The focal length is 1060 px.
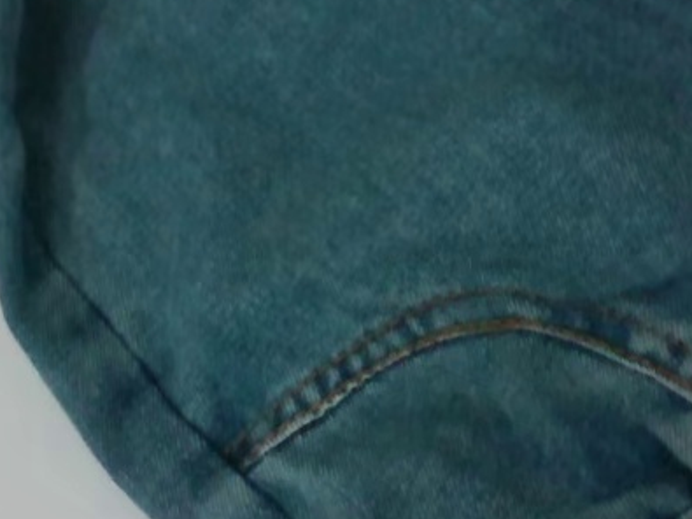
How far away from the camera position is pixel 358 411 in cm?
27.8

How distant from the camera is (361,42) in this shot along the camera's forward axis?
0.961 feet

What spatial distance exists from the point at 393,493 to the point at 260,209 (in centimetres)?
8.4

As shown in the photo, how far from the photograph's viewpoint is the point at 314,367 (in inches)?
11.12

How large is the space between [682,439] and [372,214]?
0.10 m

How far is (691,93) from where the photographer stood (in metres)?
0.27

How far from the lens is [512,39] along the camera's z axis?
0.922ft

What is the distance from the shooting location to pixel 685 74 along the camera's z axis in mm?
267

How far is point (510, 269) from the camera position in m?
0.27

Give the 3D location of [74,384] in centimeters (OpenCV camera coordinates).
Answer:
(-7.6, 3.5, 29.9)

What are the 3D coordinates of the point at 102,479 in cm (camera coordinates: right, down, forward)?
(-6.8, 6.1, 29.6)

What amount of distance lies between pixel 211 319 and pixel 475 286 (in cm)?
7.3

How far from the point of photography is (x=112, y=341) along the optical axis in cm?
30.3

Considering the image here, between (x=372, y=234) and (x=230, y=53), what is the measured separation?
69 millimetres

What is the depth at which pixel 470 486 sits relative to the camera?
267 mm

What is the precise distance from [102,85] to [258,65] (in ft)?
0.16

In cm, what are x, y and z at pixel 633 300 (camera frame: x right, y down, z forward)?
(7.1, 1.0, 26.4)

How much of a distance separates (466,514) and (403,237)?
0.07 m
